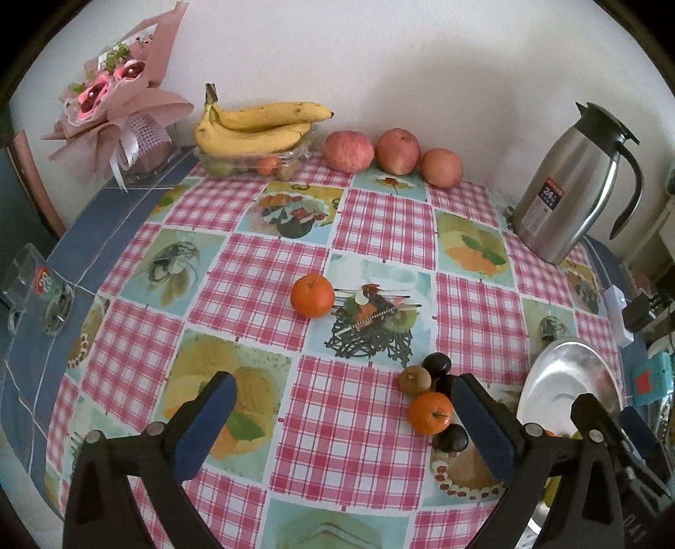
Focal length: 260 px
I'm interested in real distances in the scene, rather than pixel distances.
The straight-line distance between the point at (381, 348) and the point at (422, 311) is 6 cm.
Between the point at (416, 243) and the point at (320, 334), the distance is 16 cm.
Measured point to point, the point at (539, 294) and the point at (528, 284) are 2 cm apart.
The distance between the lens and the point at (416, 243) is 30 cm.
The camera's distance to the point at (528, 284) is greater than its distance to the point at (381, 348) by 5 cm.
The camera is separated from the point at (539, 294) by 28 cm.
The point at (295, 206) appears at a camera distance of 32 cm.
